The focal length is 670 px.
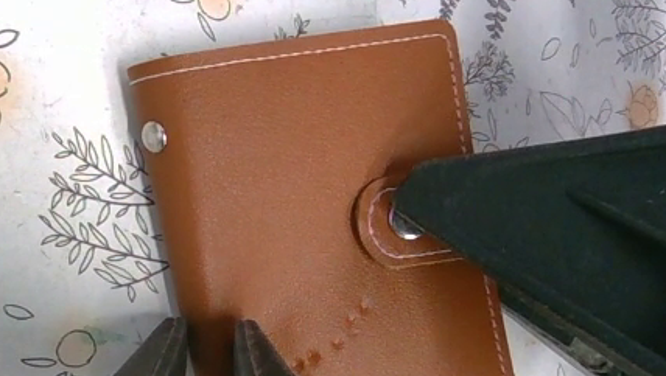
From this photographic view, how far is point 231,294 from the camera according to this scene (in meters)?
0.14

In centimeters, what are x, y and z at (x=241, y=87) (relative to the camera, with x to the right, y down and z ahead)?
(-2.0, -2.2, 14.7)

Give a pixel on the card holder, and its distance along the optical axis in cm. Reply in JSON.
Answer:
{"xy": [304, 213], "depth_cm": 15.3}

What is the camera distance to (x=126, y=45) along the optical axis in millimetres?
147

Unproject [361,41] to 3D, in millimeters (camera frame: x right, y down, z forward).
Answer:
(6, -34, 163)

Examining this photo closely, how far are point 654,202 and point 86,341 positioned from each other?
120 mm

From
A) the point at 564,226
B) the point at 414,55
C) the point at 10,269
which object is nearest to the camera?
the point at 10,269

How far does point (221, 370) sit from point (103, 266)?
0.113 ft

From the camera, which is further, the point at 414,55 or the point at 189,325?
the point at 414,55

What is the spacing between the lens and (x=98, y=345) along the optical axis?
135 mm

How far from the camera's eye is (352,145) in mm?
160

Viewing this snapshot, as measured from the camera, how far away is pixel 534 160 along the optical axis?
6.00 inches

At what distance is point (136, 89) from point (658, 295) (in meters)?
0.11

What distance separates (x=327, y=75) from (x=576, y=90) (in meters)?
0.12

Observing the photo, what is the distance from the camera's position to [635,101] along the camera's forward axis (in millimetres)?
273

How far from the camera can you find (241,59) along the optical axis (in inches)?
5.83

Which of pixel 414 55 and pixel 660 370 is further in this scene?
pixel 414 55

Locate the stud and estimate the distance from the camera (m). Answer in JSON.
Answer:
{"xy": [153, 137], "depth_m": 0.140}

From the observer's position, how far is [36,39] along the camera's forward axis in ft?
0.44
